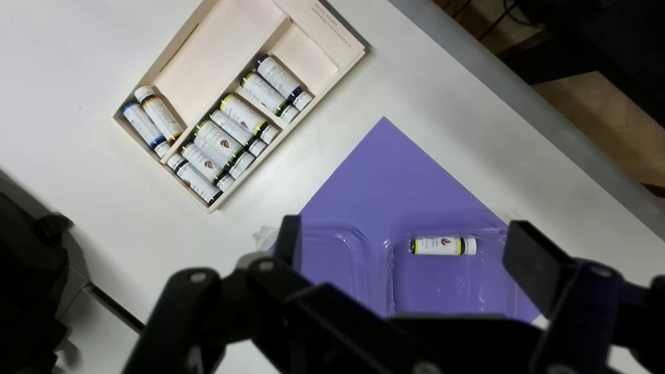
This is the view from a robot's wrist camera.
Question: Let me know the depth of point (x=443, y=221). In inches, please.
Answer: 19.4 in

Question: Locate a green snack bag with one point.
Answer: can't see any green snack bag

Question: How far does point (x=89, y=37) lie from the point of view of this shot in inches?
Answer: 19.4 in

